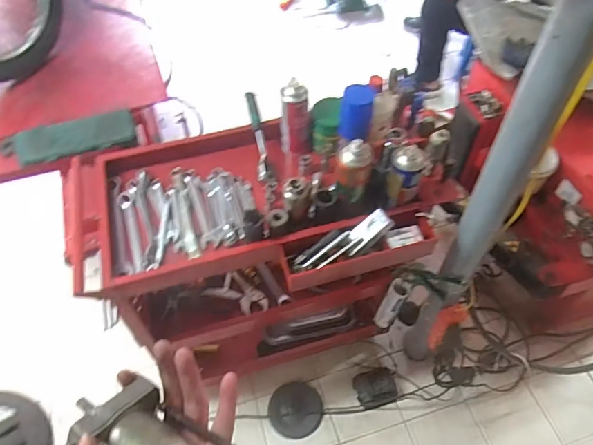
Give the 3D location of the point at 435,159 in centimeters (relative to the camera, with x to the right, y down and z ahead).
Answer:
(28.1, -12.8, 93.9)

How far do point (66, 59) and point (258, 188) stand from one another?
28.36 inches

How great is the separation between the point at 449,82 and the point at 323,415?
1.477 m

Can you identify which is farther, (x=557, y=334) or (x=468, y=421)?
(x=557, y=334)

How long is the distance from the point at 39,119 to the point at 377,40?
5.252ft

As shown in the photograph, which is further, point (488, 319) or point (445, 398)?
point (488, 319)

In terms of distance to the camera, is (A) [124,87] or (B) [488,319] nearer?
(A) [124,87]

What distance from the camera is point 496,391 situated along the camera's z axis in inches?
52.58

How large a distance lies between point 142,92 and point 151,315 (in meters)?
0.621

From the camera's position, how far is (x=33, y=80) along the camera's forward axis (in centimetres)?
126.8

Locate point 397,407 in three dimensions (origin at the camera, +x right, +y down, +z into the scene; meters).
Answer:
(0.290, 0.530, 1.335)

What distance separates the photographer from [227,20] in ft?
7.143

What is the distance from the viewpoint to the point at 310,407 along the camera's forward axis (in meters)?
1.349

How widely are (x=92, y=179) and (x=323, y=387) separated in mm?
876

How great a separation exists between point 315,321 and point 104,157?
2.518ft

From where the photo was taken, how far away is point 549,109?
67.2cm

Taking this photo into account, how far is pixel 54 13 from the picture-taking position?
50.15 inches

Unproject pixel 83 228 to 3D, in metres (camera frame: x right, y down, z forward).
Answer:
(-0.442, 0.012, 0.965)

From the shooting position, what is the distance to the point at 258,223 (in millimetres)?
862

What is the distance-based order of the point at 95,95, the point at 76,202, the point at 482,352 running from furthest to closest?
the point at 482,352
the point at 95,95
the point at 76,202

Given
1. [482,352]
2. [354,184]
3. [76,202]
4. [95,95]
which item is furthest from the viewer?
[482,352]

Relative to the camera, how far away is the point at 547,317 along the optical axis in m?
1.492

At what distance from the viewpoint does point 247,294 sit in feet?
3.854
